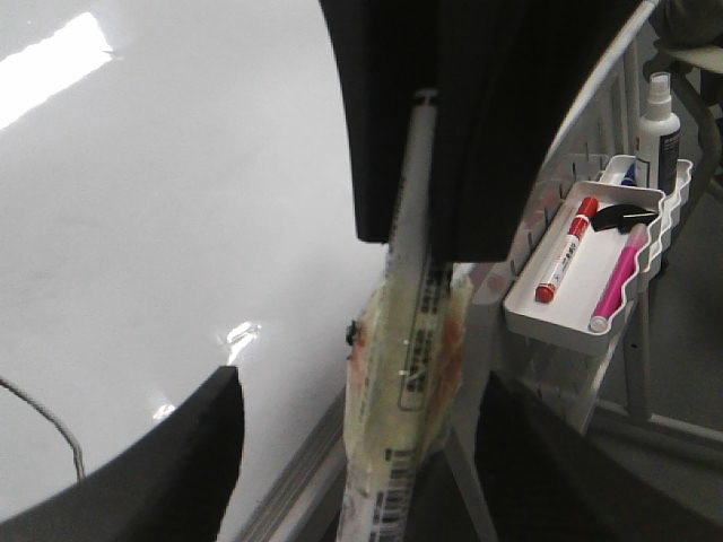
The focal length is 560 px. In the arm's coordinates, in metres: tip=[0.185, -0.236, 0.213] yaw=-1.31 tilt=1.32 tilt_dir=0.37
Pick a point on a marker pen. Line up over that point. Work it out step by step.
Marker pen: pixel (611, 299)
Where the gripper would land: (360, 406)
Gap right in the image ≈ 0.119 m
Gap up in the image ≈ 0.265 m
Image right, in the arm's axes = (cos(yaw), sin(yaw)) = (cos(-1.31), sin(-1.31)) = (0.258, -0.966)
Image up, in the arm's axes = (-sin(yaw), cos(yaw)) = (0.966, 0.258)
Move = gap right * image right + gap up * image up = 0.119 * (0.258, -0.966) + 0.265 * (0.966, 0.258) = (0.287, -0.047) m
New position = tip + move = (0.185, -0.236) + (0.287, -0.047) = (0.472, -0.283) m
Distance to move = sqrt(0.287^2 + (-0.047)^2) = 0.291 m
Already lined up (within 0.02 m)? 0.291 >= 0.02, so no
